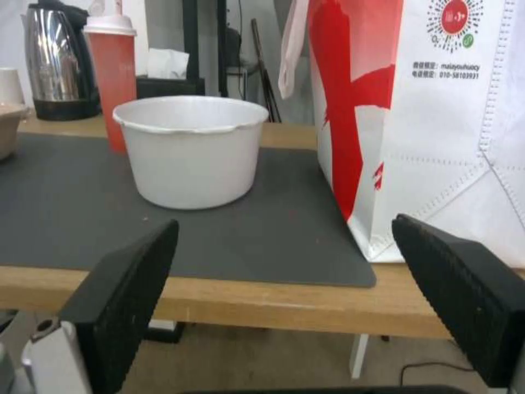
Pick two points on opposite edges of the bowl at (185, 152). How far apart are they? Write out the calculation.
Real size ≈ 18.3 cm
Opposite edges: (127, 152), (257, 152)
Apparent size = 257 − 127 = 130 px
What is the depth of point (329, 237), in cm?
34.5
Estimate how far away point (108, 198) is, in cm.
39.2
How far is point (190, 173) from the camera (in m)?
0.348
